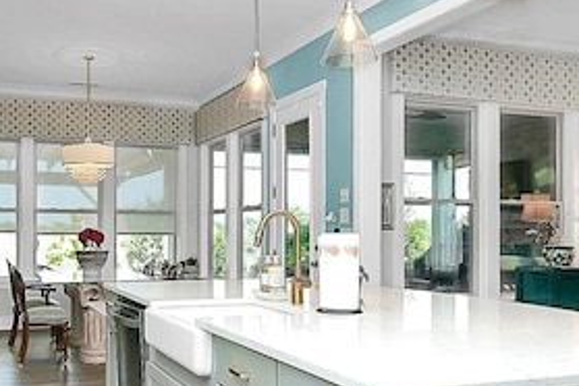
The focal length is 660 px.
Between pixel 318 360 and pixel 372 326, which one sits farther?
pixel 372 326

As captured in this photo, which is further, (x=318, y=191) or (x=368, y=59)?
(x=318, y=191)

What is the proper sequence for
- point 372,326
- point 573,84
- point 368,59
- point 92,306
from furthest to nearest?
point 573,84 → point 92,306 → point 368,59 → point 372,326

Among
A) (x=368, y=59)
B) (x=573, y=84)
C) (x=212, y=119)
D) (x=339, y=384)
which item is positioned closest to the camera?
(x=339, y=384)

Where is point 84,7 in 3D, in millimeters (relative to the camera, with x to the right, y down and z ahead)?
(-1627, -1449, 5213)

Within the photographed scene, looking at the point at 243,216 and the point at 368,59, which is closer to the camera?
the point at 368,59

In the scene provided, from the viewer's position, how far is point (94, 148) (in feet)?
20.9

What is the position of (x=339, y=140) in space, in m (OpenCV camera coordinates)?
(0.38, -0.42, 5.70)

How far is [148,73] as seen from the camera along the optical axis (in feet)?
24.2

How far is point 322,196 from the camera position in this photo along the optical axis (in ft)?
19.6

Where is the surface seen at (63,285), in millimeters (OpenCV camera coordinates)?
(-2212, 897, 6199)

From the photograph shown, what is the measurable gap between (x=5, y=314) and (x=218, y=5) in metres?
4.71

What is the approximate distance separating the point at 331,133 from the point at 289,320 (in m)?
3.84

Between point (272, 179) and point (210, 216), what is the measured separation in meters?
1.95

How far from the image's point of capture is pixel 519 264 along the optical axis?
668 centimetres

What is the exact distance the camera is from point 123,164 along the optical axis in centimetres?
857

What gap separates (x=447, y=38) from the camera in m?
6.15

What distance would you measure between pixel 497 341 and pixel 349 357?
487 millimetres

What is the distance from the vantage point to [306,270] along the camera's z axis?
606 cm

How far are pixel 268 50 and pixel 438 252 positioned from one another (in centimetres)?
253

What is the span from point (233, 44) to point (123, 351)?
3.89 metres

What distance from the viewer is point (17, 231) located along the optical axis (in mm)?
7825

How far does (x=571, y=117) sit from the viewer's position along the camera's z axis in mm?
7009
